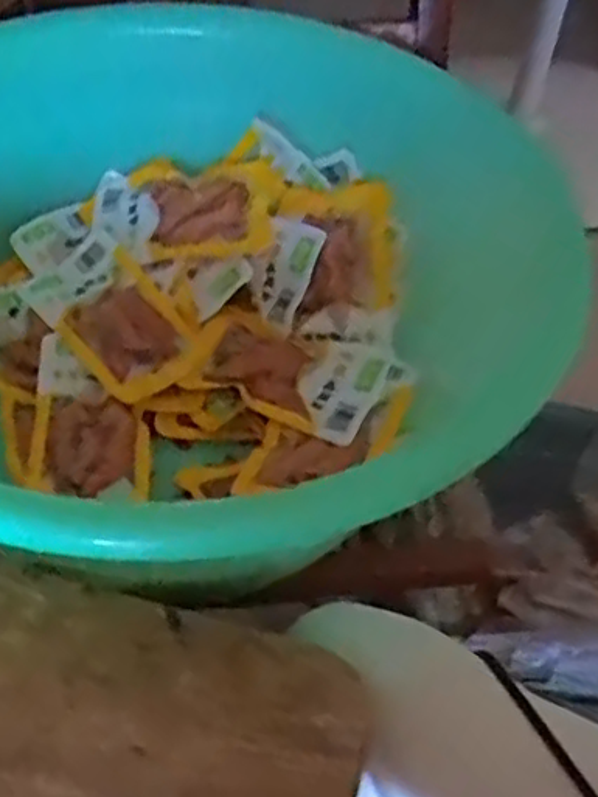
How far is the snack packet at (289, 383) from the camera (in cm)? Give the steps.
Opposite edges: (207, 374), (390, 374)
Physical span: about 12.7 cm
Span in pixels = 390 - 207 = 183 px
Focal length: about 890 px
Depth = focal length * physical span / span in pixels = 890 * 12.7 / 183 = 61.8 cm
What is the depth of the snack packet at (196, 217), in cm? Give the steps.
Opposite edges: (134, 186), (282, 184)
Physical span: about 11.3 cm
Span in pixels = sqrt((282 - 134)^2 + (186 - 184)^2) = 148 px
Depth = focal length * physical span / span in pixels = 890 * 11.3 / 148 = 68.0 cm
